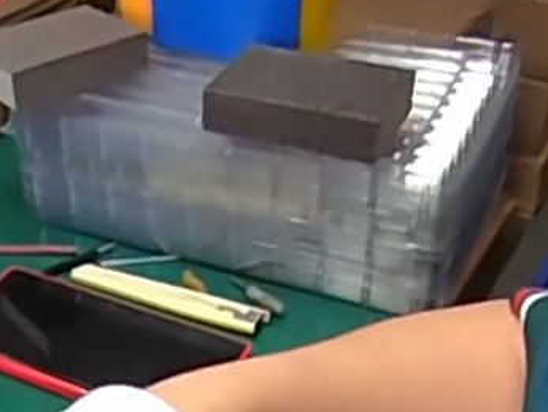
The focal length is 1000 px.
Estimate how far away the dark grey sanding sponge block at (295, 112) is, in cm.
55.3
